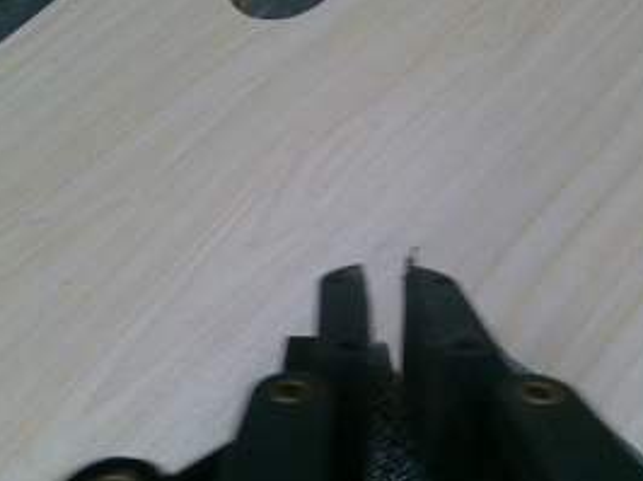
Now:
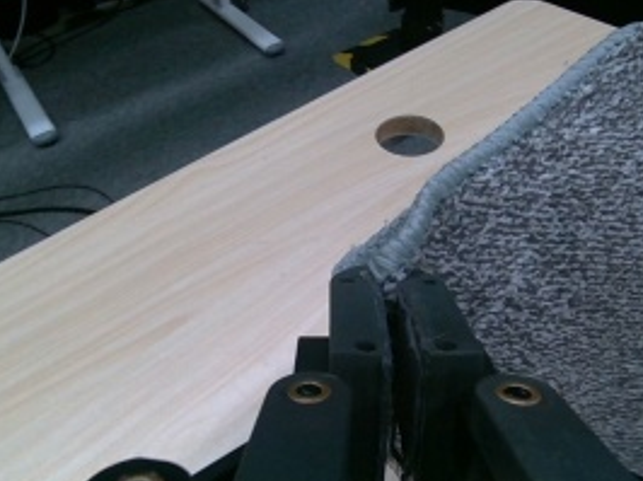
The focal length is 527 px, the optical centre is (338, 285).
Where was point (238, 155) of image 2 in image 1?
[10, 62]
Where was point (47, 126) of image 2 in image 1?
out of view
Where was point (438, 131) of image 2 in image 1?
out of view
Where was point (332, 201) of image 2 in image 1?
[152, 126]
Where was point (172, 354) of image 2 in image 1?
out of view
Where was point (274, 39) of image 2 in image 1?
out of view
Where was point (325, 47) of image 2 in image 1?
out of view
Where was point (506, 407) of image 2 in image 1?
on the gripper
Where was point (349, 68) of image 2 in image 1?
out of view
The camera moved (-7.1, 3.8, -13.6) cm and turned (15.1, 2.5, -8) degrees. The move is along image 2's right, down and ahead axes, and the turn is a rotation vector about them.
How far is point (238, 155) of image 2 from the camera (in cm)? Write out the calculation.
Same point in image 1: (10, 62)
Lens distortion: small
Corrected for the turn = (10, 62) rotated by (-15.1, -2.5, 8) degrees = (29, 167)
Disparity in x = 29 - 238 = -209 px
Pixels from centre = 29 - 338 = -309 px
Depth = (focal length · move right - pixels from centre · move ahead) / disparity = (527 · (-7.1) - (-309) · (-13.6)) / (-209) = (-3741.7 - 4202.4) / (-209) = -7944.1 / (-209) = 38.0 cm
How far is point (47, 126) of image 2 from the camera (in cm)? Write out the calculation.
Same point in image 1: out of view, so can't triangulate
Depth ≈ 145.6 cm
